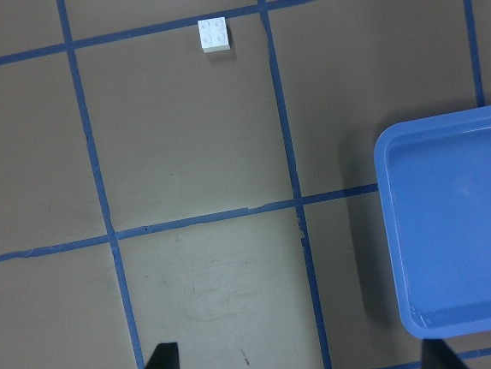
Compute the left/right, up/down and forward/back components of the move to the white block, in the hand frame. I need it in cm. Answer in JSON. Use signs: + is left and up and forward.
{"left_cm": 7.5, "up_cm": 22.0, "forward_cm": 32.1}
